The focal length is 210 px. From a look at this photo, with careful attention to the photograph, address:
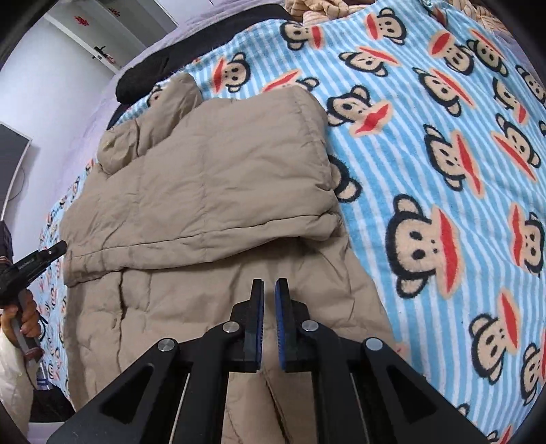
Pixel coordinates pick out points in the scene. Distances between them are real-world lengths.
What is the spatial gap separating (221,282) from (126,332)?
134 millimetres

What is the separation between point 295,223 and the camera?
0.435 ft

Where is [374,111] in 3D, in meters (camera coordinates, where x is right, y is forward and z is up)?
(0.115, 0.177, 0.131)

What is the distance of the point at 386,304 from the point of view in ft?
0.446

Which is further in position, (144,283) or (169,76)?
(169,76)

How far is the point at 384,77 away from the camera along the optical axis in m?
0.174

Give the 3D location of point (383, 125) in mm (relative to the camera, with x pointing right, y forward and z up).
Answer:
(118, 170, 110)

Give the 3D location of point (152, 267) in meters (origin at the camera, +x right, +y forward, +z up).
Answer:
(-0.110, 0.177, -0.033)

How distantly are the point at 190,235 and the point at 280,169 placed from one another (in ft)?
0.293

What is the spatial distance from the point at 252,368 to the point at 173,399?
0.031m

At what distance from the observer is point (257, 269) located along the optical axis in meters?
0.149

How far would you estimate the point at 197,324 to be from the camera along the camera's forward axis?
14.4 centimetres

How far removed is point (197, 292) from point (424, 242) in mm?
183

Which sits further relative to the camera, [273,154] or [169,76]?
[169,76]

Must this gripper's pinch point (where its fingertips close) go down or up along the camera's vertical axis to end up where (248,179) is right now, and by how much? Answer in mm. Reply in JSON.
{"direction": "up", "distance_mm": 78}

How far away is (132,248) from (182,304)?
94 millimetres

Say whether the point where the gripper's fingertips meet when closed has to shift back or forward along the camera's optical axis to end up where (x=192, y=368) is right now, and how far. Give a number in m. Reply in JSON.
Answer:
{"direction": "back", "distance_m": 0.075}

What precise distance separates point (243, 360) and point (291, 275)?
0.084m

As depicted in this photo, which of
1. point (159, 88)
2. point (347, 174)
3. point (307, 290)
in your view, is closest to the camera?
point (307, 290)

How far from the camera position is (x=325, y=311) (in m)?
0.131

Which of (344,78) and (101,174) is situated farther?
(101,174)

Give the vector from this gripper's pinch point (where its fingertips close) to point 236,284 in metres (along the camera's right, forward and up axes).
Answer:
(-0.023, 0.017, 0.000)

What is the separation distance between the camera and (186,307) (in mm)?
148

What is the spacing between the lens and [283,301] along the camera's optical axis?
0.312 feet

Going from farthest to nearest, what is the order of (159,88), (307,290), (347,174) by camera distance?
(159,88) > (347,174) > (307,290)

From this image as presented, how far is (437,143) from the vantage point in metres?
0.145

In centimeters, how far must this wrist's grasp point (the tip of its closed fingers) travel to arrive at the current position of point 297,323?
4.9
